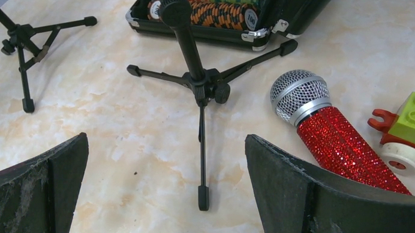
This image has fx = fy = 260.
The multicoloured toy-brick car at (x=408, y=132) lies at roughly 19.0 cm from the camera.
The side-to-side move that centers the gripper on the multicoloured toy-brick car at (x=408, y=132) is 17.8 cm to the right.
